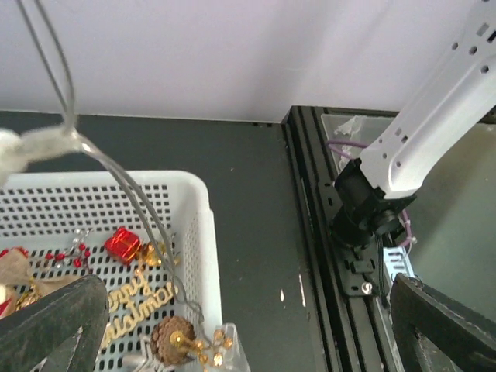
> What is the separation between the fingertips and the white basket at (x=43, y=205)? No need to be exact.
15 inches
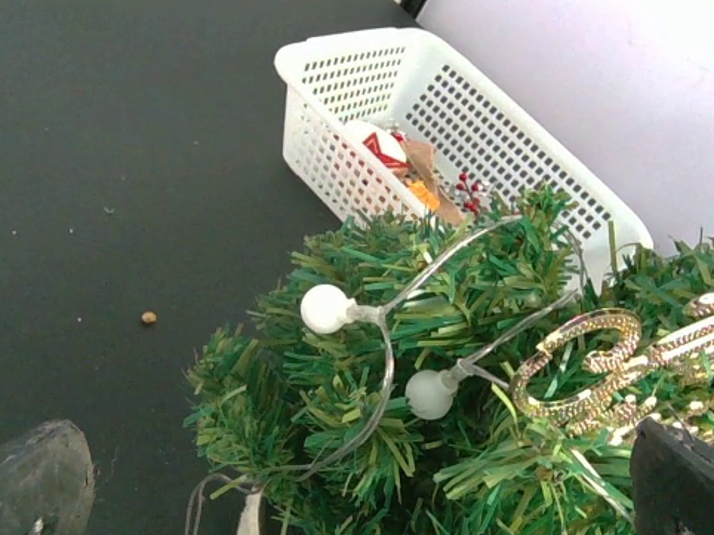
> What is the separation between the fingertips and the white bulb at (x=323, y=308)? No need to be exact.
3 inches
